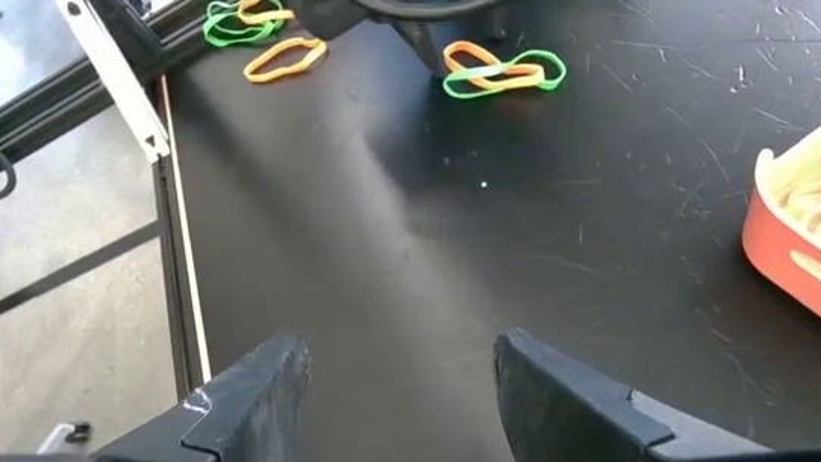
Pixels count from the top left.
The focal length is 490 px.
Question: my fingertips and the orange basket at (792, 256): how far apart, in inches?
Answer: Roughly 7.3 in.

